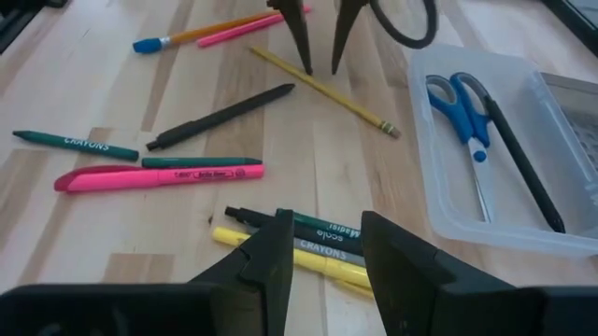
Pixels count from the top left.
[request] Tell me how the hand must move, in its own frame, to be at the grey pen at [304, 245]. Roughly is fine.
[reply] 1 cm left, 6 cm down, 7 cm forward
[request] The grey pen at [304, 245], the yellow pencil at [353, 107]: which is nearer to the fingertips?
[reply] The grey pen
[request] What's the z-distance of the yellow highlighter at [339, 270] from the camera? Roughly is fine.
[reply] 19 cm
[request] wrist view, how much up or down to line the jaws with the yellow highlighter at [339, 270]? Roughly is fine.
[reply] 7 cm down
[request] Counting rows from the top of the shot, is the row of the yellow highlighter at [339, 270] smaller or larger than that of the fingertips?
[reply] Larger
